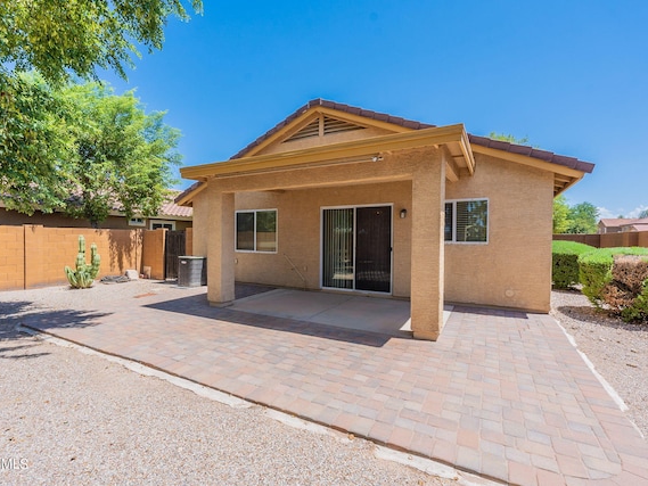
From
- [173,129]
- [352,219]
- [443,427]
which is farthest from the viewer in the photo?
[173,129]

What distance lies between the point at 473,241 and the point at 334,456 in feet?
21.3

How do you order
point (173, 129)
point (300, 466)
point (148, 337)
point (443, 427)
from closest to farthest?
point (300, 466)
point (443, 427)
point (148, 337)
point (173, 129)

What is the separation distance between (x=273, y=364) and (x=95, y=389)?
2104mm

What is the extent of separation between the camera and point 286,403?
3195 mm

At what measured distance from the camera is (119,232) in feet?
40.2

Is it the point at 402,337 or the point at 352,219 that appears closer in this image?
the point at 402,337

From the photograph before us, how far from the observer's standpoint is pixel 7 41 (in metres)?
4.59

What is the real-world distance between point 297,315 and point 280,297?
2.01 m

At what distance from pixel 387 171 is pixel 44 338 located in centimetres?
674

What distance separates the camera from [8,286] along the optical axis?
931 centimetres

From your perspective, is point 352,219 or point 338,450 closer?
point 338,450

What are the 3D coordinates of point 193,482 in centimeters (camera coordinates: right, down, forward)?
(-94, 171, 216)

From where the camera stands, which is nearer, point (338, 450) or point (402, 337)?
point (338, 450)

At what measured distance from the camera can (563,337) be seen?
556cm

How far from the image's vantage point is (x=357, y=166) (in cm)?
573

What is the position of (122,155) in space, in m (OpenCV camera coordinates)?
(-9.41, -4.09, 13.95)

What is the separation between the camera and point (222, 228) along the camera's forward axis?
23.9 ft

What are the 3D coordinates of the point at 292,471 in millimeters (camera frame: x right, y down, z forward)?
(-243, 1710, 2297)

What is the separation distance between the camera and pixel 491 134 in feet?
92.1

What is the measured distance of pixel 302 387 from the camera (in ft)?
11.6

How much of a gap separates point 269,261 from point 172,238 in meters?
5.06

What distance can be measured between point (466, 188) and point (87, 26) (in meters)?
8.22
